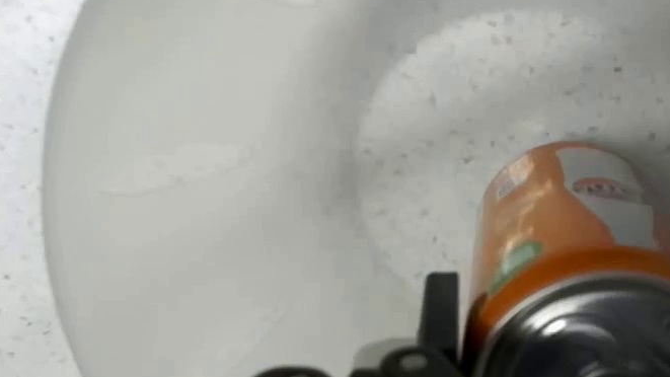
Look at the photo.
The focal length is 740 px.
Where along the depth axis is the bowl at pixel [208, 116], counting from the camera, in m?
0.19 meters
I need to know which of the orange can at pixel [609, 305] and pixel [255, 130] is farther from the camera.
Pixel [255, 130]
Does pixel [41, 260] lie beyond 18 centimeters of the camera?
Yes
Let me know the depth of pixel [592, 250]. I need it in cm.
13 centimeters
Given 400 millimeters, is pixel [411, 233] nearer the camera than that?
Yes
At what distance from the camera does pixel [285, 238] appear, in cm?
22 centimeters
